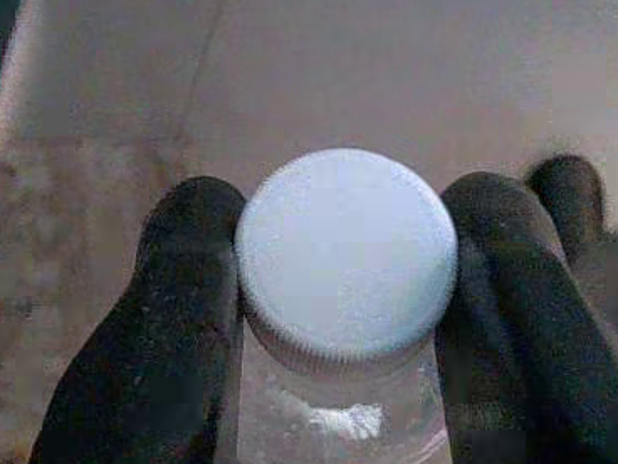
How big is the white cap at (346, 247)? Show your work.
Real size ~ 2.9 cm
Opposite edges: (335, 150), (361, 366)
Size in pixels = sqrt((361 - 335)**2 + (366 - 150)**2) = 218 px
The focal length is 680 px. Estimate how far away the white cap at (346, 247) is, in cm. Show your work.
Depth = focal length * real size / size in pixels = 680 * 2.9 / 218 = 9.0 cm
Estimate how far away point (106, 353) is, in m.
0.065
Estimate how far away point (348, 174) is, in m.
0.091
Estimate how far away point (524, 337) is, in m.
0.067
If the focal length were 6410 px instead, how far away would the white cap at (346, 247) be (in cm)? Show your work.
Depth = focal length * real size / size in pixels = 6410 * 2.9 / 218 = 85.3 cm
